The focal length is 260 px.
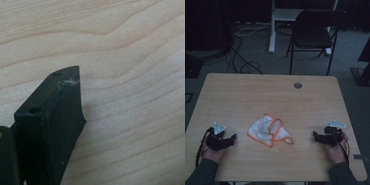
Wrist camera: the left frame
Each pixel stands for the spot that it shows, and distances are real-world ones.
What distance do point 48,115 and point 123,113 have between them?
0.047m

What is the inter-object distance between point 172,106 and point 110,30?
0.050 meters

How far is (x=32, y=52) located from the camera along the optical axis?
128 millimetres

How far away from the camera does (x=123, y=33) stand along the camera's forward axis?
0.126m

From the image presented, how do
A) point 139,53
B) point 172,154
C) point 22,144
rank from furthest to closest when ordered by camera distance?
point 139,53 → point 172,154 → point 22,144

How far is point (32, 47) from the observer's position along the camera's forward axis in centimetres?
12.9

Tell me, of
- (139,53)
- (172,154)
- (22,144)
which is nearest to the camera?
(22,144)

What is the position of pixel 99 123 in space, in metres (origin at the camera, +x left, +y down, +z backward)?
(-0.003, 0.013, -0.109)

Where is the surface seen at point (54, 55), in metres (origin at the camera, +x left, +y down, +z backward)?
(0.017, -0.018, -0.125)

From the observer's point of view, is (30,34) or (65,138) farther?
(30,34)

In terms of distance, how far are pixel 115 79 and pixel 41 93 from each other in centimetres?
4.6

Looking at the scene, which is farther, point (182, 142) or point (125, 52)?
point (125, 52)

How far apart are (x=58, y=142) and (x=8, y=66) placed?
64 millimetres

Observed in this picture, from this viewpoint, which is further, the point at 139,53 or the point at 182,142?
the point at 139,53

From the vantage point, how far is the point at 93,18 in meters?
0.132

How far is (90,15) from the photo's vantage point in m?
0.134

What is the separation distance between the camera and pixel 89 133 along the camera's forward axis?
107mm

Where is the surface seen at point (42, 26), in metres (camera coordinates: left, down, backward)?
(0.025, -0.034, -0.134)

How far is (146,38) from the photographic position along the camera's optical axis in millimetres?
123

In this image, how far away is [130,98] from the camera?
0.111 m

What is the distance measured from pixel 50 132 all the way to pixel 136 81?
0.183 ft

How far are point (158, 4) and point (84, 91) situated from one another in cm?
6.3

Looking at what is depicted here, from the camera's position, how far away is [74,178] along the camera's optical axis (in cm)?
10.0
